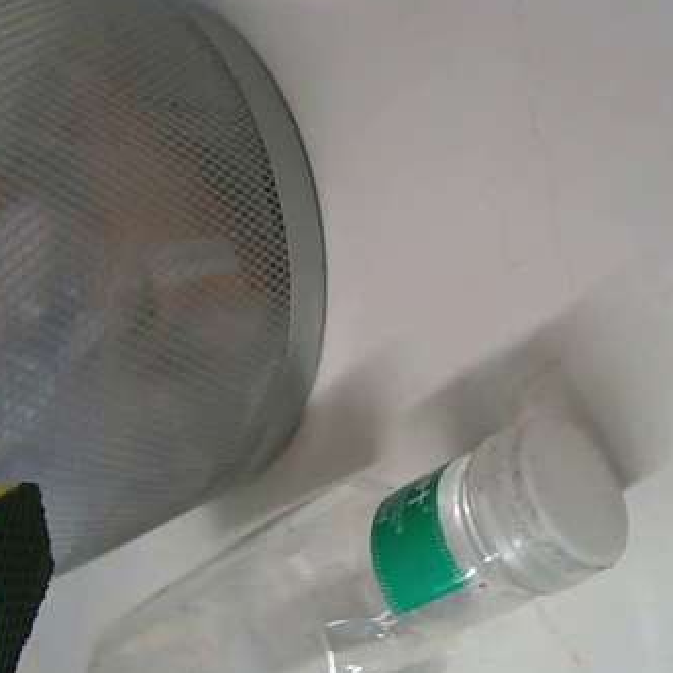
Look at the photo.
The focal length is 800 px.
- How far should you strafe to line up with the bottle at x=290, y=631?
- left by 0.040 meters
- The bottle at x=290, y=631 — how far ahead of the fingertips along the approach axis?
- about 0.082 meters
- I'm the arm. In my wrist camera, how far is the bottle at x=290, y=631 above or below where I'm pointing?
- down by 0.126 meters
